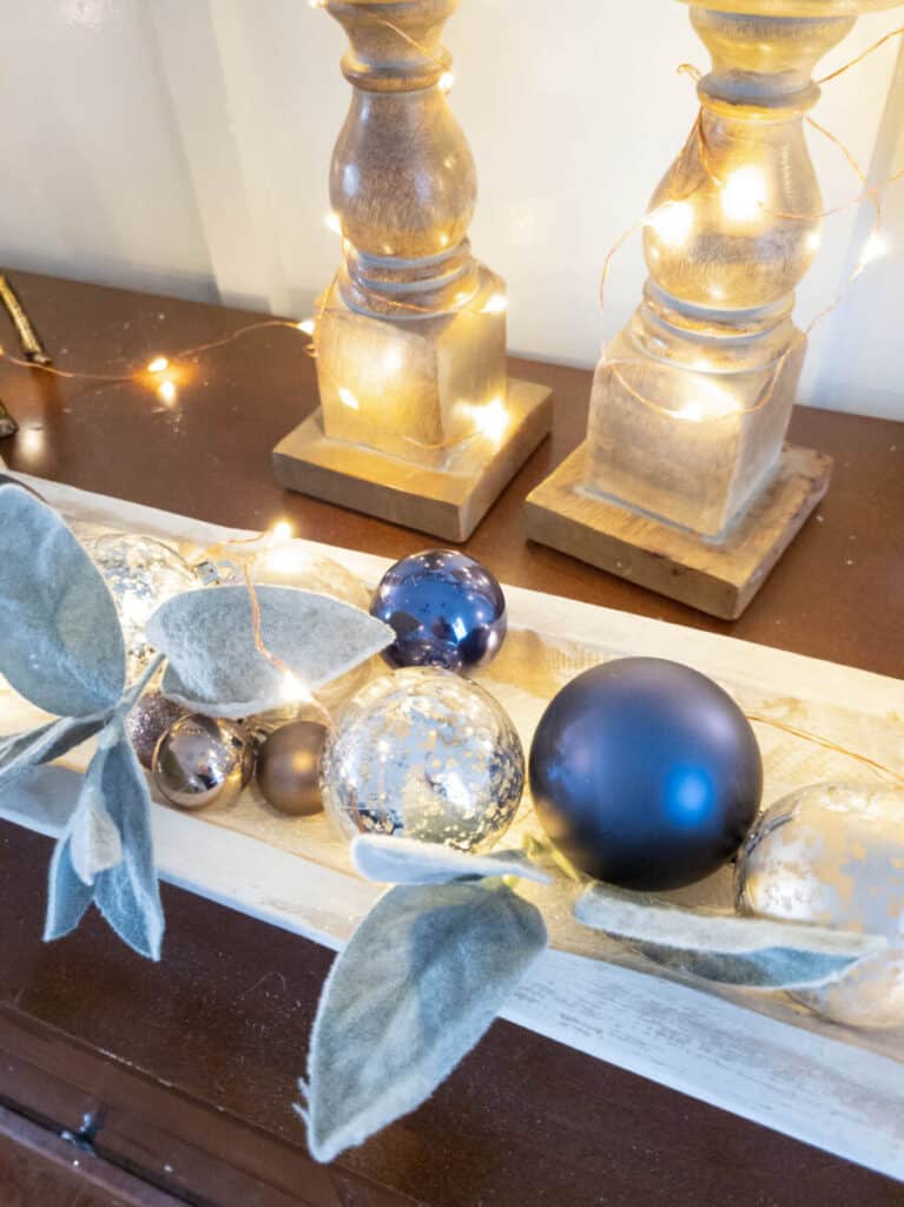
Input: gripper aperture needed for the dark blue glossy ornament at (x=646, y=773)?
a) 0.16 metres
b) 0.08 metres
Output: b
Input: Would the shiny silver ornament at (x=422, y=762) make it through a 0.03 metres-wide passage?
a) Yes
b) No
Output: b
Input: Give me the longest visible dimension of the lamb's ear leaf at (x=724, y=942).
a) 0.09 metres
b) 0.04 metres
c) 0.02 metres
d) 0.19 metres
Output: a
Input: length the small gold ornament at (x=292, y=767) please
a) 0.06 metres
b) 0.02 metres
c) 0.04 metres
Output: c
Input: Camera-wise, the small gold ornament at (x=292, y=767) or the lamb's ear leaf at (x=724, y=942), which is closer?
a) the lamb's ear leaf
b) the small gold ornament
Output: a
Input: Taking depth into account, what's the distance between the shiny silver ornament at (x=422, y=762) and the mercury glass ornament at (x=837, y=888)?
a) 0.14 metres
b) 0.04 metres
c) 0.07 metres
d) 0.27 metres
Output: a
